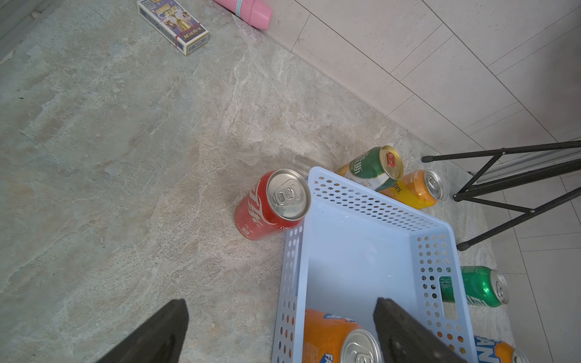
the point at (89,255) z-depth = 21.2 centimetres
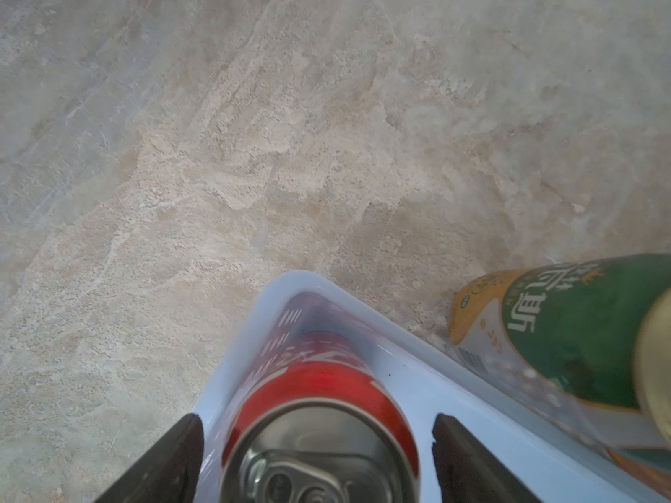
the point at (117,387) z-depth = 18.4 centimetres
